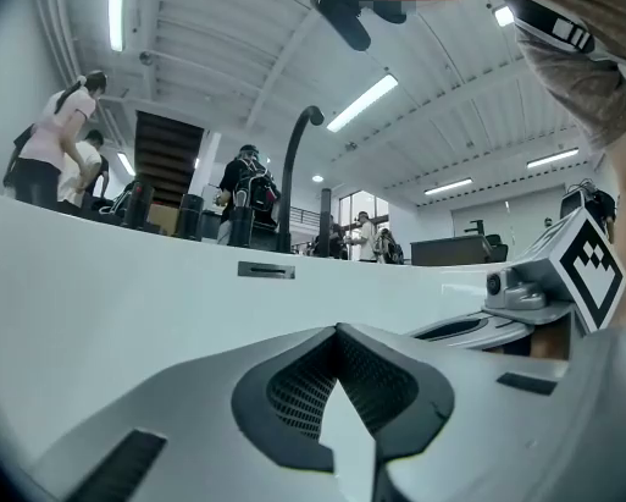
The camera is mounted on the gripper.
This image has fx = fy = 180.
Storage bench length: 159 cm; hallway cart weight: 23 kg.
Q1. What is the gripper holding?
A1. Nothing appears to be held.

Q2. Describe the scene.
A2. A gripper with dark, textured fingers is close to a smooth white surface, with a tall dark curved faucet beyond it. Several people are standing in a large, bright room with a white ceiling and long strip lights. Another device with a black and white checkered marker is at the right.

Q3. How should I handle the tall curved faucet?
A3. Avoid pulling or knocking its neck, and move the gripper around it slowly.

Q4. Say the depth of the spot at (305, 189). (in m) A rough figure will do.
A4. 5.2m

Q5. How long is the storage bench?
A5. The storage bench is 159 cm long.

